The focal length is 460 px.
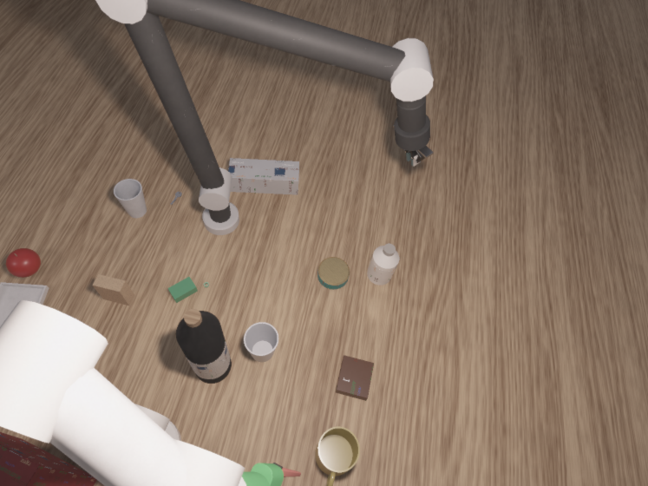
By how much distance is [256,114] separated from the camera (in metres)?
1.539

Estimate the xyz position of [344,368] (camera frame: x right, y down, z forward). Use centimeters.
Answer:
(4.9, 29.9, 109.8)

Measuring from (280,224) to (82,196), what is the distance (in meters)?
0.578

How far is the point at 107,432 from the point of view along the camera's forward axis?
1.410 ft

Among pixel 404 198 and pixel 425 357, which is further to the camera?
pixel 404 198

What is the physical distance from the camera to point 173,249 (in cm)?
125.1

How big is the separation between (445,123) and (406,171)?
0.899 ft

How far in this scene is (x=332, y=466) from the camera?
39.68 inches

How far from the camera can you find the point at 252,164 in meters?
1.340

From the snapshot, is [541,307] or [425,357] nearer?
[425,357]

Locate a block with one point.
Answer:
[182, 289]

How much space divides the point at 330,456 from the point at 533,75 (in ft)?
5.105

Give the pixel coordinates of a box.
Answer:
[355,377]

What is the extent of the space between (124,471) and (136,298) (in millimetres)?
790

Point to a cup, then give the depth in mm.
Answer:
(130,191), 1270 mm

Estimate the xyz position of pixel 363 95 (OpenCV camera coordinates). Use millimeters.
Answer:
(142, -524, 1630)

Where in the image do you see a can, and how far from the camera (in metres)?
(333, 272), 1.217 metres

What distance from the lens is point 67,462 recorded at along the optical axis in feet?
3.183

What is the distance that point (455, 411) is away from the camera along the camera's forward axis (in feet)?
3.592

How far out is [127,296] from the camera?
1.136 m

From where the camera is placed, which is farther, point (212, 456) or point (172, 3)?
point (172, 3)
